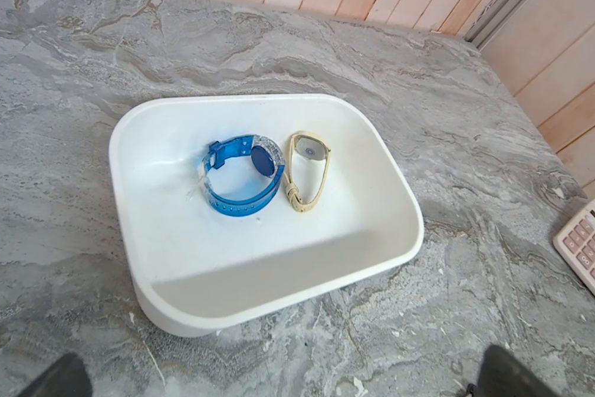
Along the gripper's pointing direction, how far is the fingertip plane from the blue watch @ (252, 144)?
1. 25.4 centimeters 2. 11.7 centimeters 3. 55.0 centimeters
1
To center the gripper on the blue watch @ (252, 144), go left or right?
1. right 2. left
2
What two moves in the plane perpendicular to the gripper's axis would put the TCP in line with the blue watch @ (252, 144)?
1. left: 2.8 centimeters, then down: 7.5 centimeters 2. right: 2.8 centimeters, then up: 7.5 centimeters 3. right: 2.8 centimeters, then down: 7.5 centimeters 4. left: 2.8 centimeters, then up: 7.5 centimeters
1
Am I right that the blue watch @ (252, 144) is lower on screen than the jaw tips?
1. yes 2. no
2
